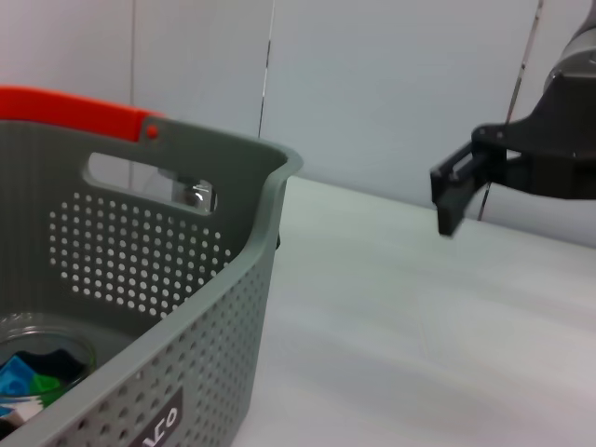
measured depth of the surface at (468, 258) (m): 0.719
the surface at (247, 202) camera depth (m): 0.386
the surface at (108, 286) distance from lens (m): 0.452
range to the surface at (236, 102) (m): 0.960
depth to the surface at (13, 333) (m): 0.452
